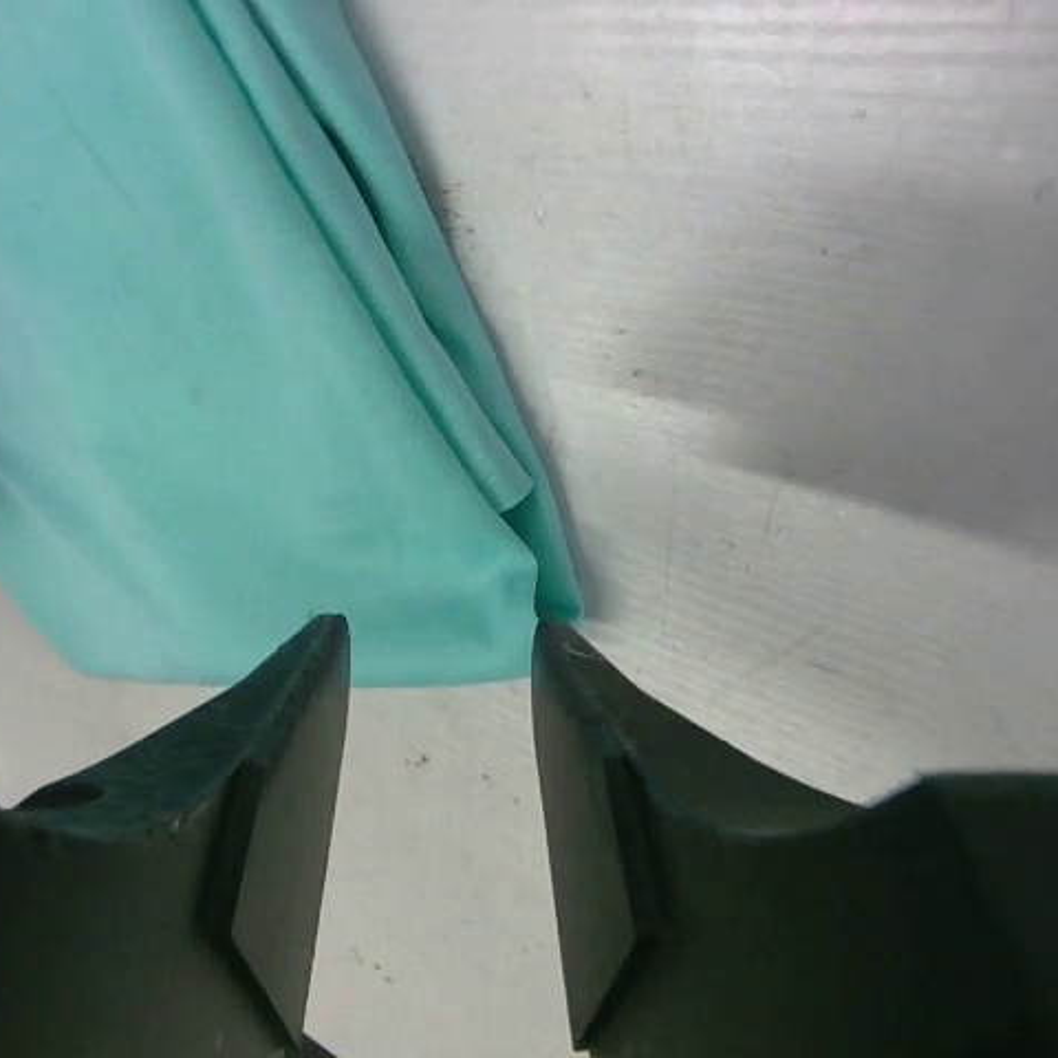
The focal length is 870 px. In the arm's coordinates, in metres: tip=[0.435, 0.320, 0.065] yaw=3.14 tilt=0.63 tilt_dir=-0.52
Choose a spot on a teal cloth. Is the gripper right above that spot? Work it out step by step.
Teal cloth: pixel (131, 230)
Going straight down, the gripper lands at: (587, 489)
Error right in the picture ≈ -0.113 m
Error up in the picture ≈ 0.045 m
Picture right, in the arm's axes = (cos(yaw), sin(yaw)) = (cos(3.14), sin(3.14)) = (-1.000, 0.002)
Picture up, in the arm's axes = (-sin(yaw), cos(yaw)) = (-0.002, -1.000)
Move = error right × picture right + error up × picture up = -0.113 × (-1.000, 0.002) + 0.045 × (-0.002, -1.000) = (0.113, -0.045) m
Goal = tip + move = (0.435, 0.320) + (0.113, -0.045) = (0.548, 0.275) m
Distance to move = √(0.113² + (-0.045)²) = 0.122 m
Lined up (within 0.02 m)? 0.122 ≥ 0.02, so no
